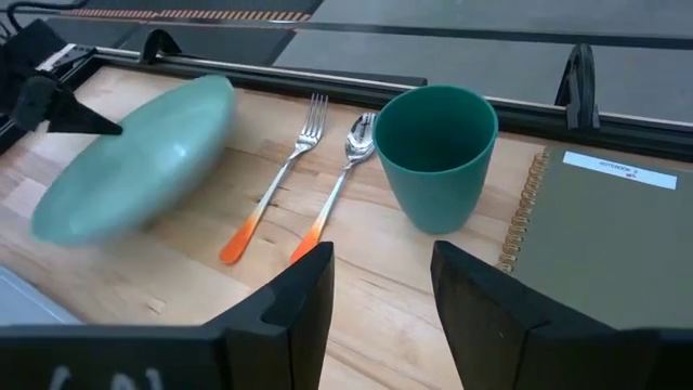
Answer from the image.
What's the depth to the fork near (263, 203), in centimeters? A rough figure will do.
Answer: Roughly 35 centimeters
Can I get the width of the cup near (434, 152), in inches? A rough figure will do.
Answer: Roughly 3 inches
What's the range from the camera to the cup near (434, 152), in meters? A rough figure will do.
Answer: Roughly 0.28 meters
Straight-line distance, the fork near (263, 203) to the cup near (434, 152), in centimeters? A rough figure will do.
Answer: Roughly 18 centimeters
